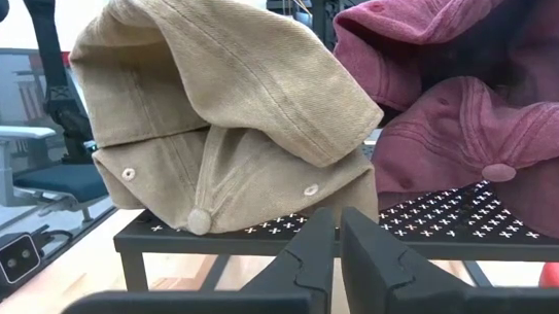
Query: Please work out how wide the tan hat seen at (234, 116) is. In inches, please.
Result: about 7.4 inches
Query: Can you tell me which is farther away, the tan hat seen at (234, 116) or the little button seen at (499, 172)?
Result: the little button
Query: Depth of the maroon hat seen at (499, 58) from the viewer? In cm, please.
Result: about 26.2 centimetres
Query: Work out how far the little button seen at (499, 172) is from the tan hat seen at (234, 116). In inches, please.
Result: about 7.2 inches
